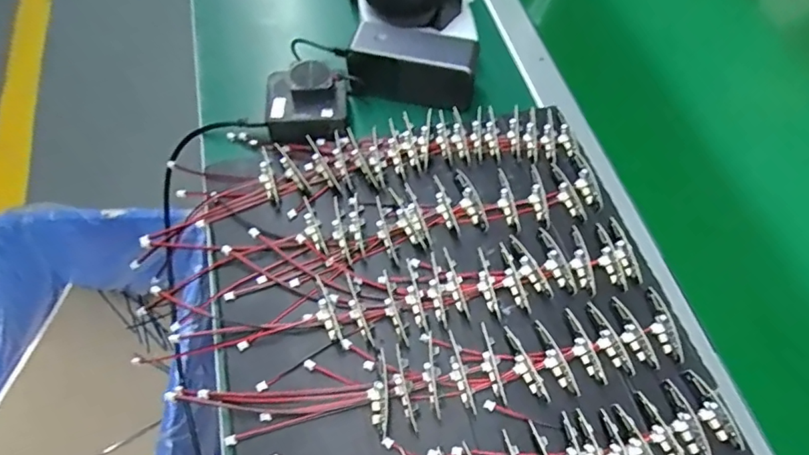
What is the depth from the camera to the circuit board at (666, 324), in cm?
41.3
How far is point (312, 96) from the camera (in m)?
0.491
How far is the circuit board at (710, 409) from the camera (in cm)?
38.0
